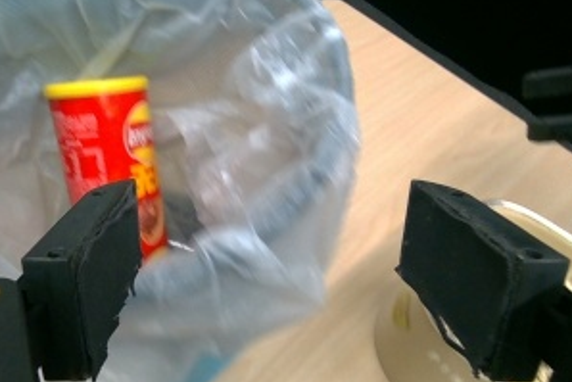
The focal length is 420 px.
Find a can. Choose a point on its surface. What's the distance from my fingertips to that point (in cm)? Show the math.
Where the fingertips would meet: at (273, 216), depth ~ 11.4 cm
Can: at (100, 110), depth ~ 26.3 cm
Ahead = object depth - fingertip depth = 26.3 - 11.4 = 14.9 cm
Right of the fingertips ~ -9.6 cm
Down from the fingertips ~ -5.7 cm
Straight-line distance = sqrt(ahead**2 + right**2 + down**2) = sqrt(14.9**2 + (-9.6)**2 + (-5.7)**2) = 18.6 cm
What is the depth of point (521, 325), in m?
0.070
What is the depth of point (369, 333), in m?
0.393
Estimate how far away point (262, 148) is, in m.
0.246
